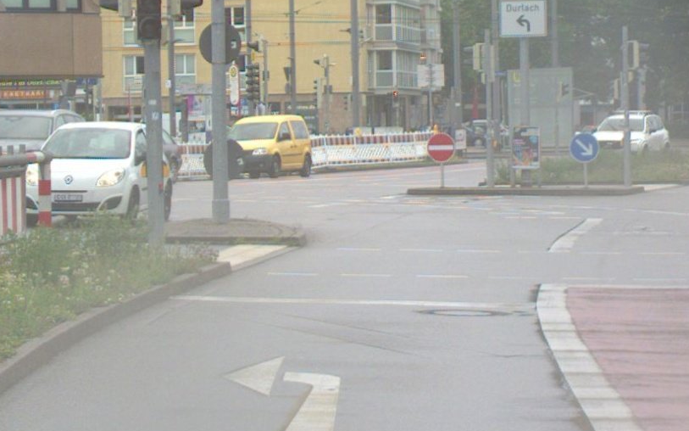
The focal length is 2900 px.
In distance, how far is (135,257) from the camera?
24.8 metres

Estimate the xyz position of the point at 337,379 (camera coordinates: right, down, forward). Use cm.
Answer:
(-4, 96, 1720)

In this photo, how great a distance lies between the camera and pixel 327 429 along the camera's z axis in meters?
14.2

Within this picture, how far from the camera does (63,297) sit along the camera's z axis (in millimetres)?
19636

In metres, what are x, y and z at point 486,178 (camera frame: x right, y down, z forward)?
(2.91, -0.75, 59.42)

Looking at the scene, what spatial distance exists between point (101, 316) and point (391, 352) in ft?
7.24

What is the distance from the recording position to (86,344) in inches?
716

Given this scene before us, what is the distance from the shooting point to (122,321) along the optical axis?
20.1 meters

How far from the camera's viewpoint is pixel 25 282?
19.6 metres

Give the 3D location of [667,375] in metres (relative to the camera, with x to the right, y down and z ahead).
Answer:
(1.94, 0.95, 17.55)

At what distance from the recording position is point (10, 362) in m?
15.9

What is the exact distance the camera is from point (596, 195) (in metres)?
58.9

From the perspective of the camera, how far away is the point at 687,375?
57.6 ft
